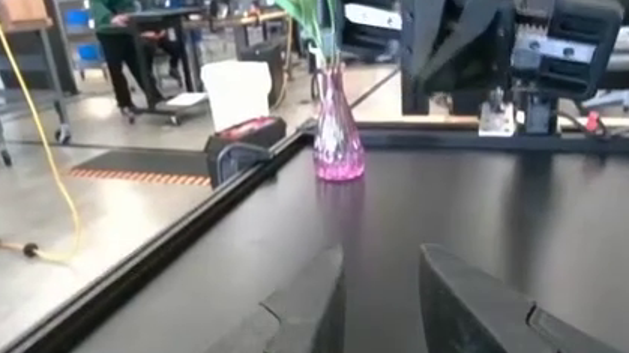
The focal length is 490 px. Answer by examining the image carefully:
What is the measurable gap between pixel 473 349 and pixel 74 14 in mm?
6016

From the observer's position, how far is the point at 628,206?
49.1 cm

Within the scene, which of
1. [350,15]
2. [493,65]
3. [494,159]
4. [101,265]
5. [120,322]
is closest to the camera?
[493,65]

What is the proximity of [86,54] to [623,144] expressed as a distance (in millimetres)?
5929

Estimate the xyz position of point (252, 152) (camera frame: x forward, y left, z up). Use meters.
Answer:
(0.678, 0.084, 0.033)

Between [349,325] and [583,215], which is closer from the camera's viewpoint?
[349,325]

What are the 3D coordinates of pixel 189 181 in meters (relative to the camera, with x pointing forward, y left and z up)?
(2.978, 0.748, -0.028)

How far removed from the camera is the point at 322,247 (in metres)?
0.477

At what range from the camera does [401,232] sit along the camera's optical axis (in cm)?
49.1

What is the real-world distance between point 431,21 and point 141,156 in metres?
3.447

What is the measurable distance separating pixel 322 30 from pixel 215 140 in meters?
1.932

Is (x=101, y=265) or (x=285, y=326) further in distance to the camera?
(x=101, y=265)

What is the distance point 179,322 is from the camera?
39.0cm

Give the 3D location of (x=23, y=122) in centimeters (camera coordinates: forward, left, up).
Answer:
(428.9, 250.3, 46.5)

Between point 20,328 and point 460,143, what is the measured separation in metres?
1.767

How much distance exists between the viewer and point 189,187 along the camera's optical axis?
2900mm

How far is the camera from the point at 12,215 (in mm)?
2733

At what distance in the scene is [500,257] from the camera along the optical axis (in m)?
0.429

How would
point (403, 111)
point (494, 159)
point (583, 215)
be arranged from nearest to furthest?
point (583, 215), point (494, 159), point (403, 111)

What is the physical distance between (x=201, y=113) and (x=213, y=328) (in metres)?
4.255

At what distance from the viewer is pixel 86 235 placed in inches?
95.95

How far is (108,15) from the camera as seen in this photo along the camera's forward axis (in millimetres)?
3978
